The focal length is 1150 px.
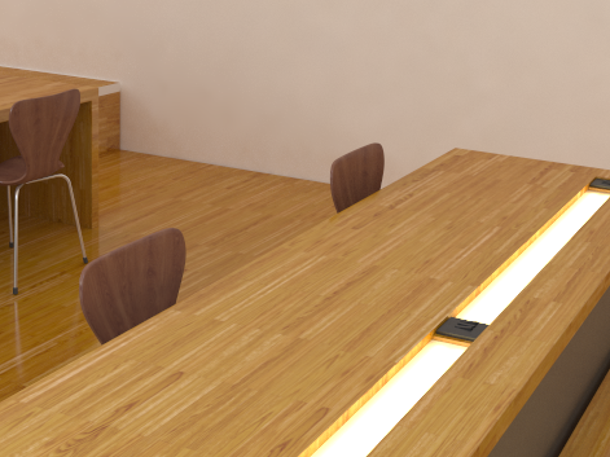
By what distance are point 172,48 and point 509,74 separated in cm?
184

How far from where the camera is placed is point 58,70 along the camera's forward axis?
6425 millimetres

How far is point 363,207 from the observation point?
3.20 m

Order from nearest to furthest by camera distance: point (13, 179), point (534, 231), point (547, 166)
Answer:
point (534, 231)
point (547, 166)
point (13, 179)

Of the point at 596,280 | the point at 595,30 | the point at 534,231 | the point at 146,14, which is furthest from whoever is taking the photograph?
the point at 146,14

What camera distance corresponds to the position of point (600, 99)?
16.8 feet

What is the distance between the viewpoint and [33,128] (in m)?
4.08

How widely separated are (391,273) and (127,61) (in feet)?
12.6

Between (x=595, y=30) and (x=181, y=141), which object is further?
(x=181, y=141)

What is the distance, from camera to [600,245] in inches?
116

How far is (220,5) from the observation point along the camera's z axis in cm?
587

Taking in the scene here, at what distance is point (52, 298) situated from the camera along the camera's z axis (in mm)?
4131

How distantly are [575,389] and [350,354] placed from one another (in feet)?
2.34

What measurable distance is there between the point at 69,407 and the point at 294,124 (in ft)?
13.1

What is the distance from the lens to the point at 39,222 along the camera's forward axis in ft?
16.4

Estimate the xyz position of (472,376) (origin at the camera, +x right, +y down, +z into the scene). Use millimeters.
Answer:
(310, 273, 2136)

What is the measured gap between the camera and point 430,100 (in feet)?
18.0

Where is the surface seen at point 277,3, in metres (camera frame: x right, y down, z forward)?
(-0.14, -1.13, 5.72)

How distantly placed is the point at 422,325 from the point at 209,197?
10.6 ft

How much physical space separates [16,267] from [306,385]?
91.0 inches

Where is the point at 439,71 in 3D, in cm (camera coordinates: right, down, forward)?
(64, -75, 543)

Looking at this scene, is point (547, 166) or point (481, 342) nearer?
point (481, 342)

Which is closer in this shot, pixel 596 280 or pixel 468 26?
pixel 596 280
